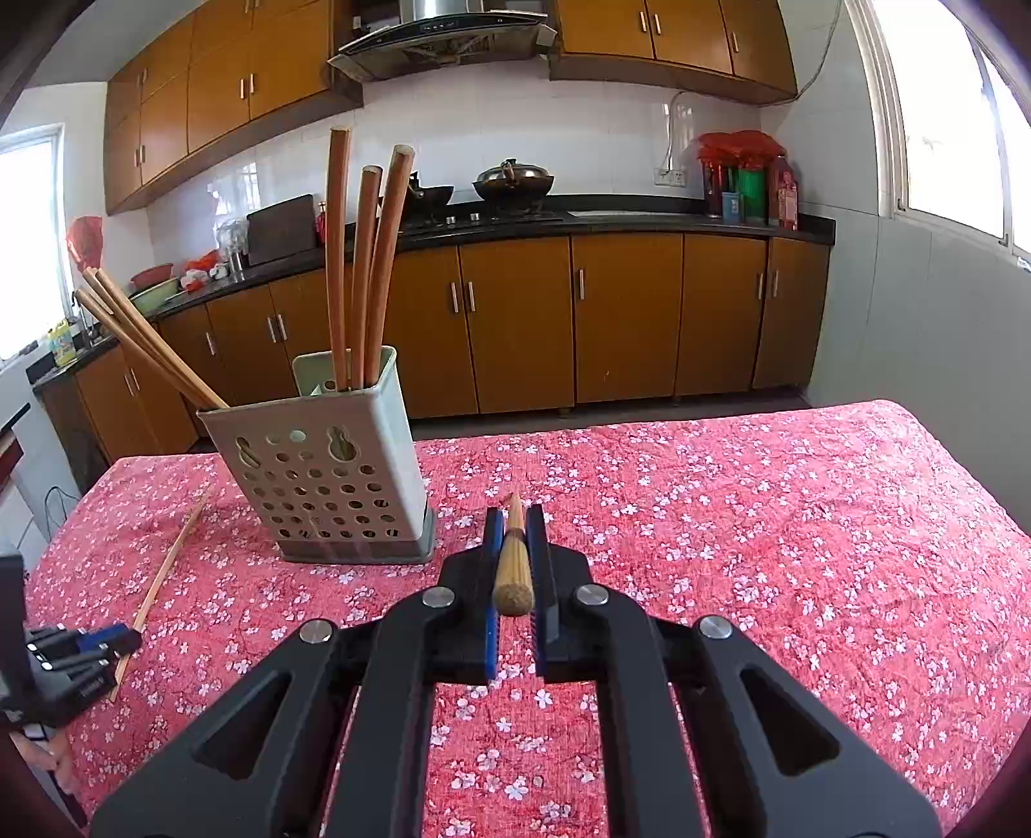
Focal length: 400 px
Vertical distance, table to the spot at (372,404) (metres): 0.130
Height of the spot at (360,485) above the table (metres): 0.074
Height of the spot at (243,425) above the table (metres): 0.127
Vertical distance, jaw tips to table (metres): 0.121
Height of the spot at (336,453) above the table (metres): 0.099
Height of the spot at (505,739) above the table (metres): 0.000
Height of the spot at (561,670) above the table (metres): 0.146
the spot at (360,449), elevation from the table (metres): 0.102
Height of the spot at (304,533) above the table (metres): 0.029
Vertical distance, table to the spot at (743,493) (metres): 0.000
